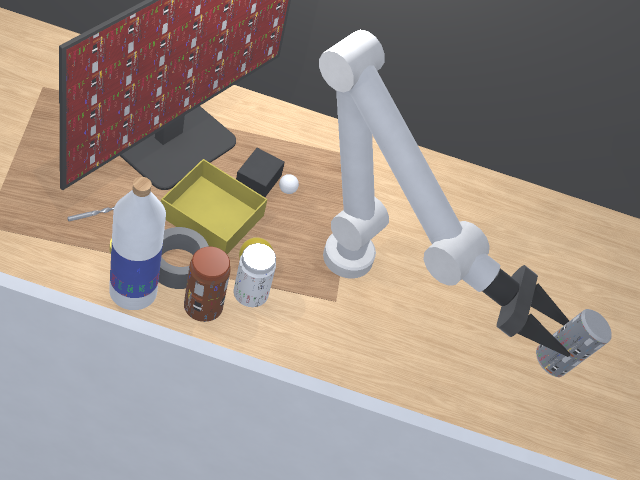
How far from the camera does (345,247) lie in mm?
2123

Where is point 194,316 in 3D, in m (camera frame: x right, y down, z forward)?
(-0.230, 0.140, 2.052)

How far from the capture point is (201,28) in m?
2.09

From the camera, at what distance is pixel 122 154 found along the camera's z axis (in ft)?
7.41

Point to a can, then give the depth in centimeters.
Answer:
(575,342), 186.2 centimeters

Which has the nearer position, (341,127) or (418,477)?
(418,477)

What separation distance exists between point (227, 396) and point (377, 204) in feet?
2.20

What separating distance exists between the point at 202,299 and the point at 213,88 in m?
0.50

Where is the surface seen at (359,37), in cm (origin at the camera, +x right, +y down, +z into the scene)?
(6.6, -33.8, 187.1)

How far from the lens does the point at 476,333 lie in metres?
2.16

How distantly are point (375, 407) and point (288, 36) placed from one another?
123.7 cm

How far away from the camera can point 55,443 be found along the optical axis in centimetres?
180.3

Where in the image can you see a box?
(260, 172)

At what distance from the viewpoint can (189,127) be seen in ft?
7.65

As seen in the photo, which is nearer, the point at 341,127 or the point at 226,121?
the point at 341,127

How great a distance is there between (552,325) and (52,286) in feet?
3.16

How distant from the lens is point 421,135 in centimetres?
262.2

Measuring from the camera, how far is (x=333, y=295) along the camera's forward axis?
215.4 cm

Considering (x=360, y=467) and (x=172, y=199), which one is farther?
(x=172, y=199)
